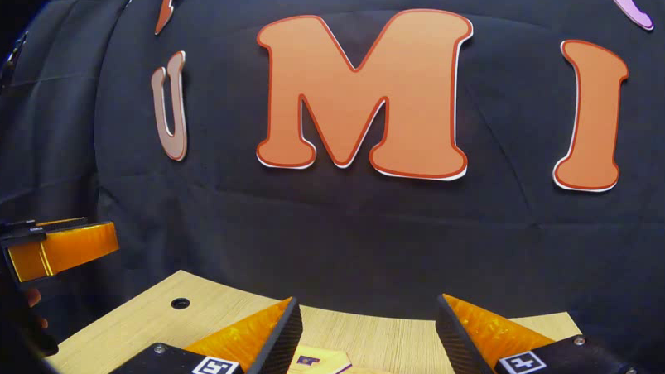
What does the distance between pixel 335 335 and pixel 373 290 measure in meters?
0.132

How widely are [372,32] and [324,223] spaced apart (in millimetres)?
362

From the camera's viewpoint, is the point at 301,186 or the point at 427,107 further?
the point at 301,186

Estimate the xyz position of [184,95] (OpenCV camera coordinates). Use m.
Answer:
(-0.320, -0.218, 0.472)

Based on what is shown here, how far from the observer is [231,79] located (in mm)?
423

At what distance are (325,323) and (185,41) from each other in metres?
0.767

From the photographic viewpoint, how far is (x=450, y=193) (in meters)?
0.370

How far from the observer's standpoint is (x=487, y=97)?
304 millimetres

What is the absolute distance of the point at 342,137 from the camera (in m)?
0.390

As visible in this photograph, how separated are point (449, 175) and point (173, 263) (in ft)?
2.498

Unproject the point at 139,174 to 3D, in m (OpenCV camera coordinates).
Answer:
(-0.517, -0.040, 0.570)

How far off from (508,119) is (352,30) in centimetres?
27.2

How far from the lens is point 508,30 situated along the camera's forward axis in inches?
10.14

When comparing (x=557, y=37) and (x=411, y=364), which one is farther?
(x=411, y=364)

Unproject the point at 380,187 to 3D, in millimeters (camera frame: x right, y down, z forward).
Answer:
(73, 1, 403)

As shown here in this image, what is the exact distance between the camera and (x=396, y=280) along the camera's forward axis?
46.2 centimetres

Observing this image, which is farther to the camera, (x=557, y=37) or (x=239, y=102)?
(x=239, y=102)

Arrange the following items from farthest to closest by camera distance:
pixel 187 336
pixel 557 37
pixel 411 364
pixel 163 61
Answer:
1. pixel 163 61
2. pixel 187 336
3. pixel 411 364
4. pixel 557 37

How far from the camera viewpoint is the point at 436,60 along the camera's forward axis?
0.308 m

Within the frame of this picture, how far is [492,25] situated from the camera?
264mm

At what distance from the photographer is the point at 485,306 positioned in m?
0.427

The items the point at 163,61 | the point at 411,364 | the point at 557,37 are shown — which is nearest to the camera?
the point at 557,37

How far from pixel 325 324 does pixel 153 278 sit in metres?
0.568
